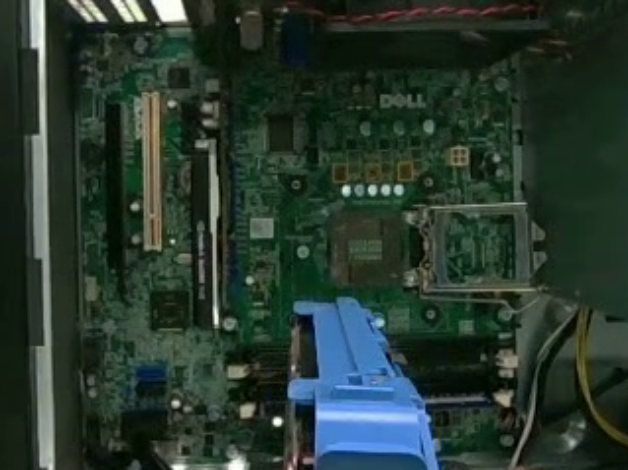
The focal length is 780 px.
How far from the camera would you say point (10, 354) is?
27.6 cm

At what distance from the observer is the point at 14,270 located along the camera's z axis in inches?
10.83

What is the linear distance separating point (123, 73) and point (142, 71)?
1.1 cm

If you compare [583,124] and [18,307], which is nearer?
[18,307]

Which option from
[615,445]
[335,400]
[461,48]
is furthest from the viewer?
[615,445]

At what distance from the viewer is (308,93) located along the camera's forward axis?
1.429ft

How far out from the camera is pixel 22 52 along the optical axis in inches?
10.77

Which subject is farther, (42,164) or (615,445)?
(615,445)

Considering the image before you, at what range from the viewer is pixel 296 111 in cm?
43.6

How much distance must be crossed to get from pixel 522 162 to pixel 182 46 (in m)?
0.204

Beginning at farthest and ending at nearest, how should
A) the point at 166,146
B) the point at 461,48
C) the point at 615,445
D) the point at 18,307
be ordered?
1. the point at 615,445
2. the point at 166,146
3. the point at 461,48
4. the point at 18,307

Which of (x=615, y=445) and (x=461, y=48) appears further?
(x=615, y=445)

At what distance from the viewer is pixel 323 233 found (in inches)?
17.32

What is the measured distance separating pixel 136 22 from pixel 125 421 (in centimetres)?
21.7

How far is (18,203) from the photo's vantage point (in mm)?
274

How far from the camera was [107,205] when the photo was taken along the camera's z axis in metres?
0.426

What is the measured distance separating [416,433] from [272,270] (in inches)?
12.25

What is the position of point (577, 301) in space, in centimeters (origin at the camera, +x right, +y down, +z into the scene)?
(12.9, 3.2, 38.4)

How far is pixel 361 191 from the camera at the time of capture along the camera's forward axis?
0.433 metres

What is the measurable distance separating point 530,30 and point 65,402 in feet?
0.796

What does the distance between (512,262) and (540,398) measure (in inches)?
3.14

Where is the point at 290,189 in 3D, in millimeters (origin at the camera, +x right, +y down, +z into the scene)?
(-13, -26, 437)

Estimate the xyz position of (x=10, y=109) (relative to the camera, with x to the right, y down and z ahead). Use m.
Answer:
(-0.107, -0.045, 0.272)
